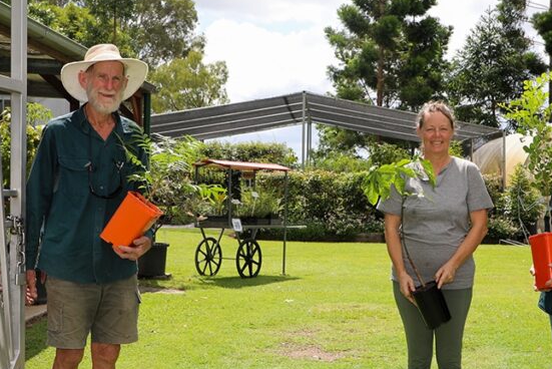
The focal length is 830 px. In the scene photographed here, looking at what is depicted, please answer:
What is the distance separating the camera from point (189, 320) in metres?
7.66

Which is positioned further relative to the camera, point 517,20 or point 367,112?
point 517,20

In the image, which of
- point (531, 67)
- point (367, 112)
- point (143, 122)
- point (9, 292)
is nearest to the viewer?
point (9, 292)

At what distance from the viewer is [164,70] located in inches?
1517

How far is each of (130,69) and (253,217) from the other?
7785 mm

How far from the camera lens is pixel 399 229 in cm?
382

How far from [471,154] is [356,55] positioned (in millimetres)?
10992

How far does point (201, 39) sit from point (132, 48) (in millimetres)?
10660

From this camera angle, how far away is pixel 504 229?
18973 mm

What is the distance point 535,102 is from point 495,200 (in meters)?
15.4

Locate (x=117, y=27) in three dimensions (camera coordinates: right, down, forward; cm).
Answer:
(-562, -559, 3028)

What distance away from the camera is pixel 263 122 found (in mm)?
23643

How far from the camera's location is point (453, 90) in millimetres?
32220

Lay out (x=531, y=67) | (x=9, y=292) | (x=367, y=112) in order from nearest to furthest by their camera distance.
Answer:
1. (x=9, y=292)
2. (x=367, y=112)
3. (x=531, y=67)

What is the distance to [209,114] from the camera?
21549 millimetres

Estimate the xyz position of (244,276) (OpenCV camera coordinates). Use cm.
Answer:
(-42, 125, 1131)

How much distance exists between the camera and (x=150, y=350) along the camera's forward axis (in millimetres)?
6296

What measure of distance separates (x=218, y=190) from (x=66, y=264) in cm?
75

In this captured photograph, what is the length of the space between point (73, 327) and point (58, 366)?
0.62 ft

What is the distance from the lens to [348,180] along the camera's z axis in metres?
19.9

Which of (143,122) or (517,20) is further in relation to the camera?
(517,20)

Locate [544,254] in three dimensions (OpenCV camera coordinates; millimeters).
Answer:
(1089, 282, 3297)
